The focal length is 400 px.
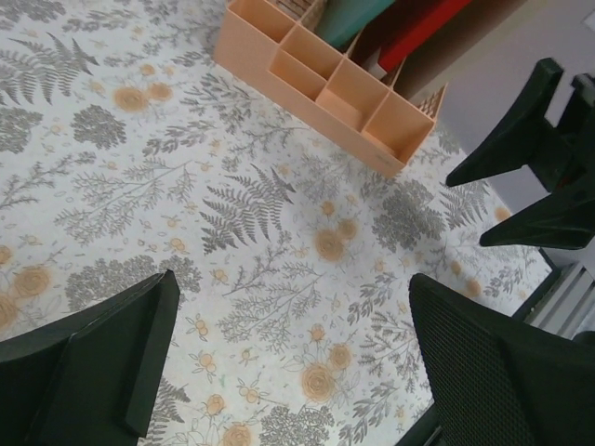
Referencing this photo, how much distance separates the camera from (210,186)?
0.497 metres

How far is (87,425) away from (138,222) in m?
0.383

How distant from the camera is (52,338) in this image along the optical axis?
0.083 m

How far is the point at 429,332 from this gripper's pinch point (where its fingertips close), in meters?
0.052

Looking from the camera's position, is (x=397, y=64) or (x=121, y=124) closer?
(x=121, y=124)

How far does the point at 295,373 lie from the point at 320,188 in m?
0.251

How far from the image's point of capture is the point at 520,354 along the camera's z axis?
7.5 cm

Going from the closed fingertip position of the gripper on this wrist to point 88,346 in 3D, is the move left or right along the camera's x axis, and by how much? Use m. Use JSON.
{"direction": "left", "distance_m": 0.043}

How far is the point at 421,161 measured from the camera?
0.677 m

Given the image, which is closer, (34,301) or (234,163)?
(34,301)

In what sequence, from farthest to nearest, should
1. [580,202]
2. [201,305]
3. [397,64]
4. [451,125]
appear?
[451,125], [397,64], [201,305], [580,202]

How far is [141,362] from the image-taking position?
11.3cm

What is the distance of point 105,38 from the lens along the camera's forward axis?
528 millimetres

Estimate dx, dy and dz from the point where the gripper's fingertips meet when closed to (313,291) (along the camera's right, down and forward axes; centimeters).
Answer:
(2.2, 6.4, 34.3)

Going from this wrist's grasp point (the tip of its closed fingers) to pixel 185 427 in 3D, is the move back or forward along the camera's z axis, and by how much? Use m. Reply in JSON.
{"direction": "forward", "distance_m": 0.227}

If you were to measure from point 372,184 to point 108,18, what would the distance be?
439 mm

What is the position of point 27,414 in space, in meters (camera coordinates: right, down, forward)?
(-0.046, 0.033, 0.066)

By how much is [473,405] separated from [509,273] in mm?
633

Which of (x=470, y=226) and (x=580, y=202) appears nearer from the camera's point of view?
(x=580, y=202)

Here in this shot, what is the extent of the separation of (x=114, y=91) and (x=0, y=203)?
19.2 cm

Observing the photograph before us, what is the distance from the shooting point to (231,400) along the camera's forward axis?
40.2 centimetres

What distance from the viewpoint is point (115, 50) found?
20.74 inches

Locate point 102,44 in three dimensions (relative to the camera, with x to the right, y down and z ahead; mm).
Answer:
(-256, -235, 523)

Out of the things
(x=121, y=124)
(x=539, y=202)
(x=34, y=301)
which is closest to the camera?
(x=539, y=202)

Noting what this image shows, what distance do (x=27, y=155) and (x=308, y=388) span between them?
1.297 feet

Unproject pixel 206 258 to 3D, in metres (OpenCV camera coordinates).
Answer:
(-0.104, 0.041, 0.456)

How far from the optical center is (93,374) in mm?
87
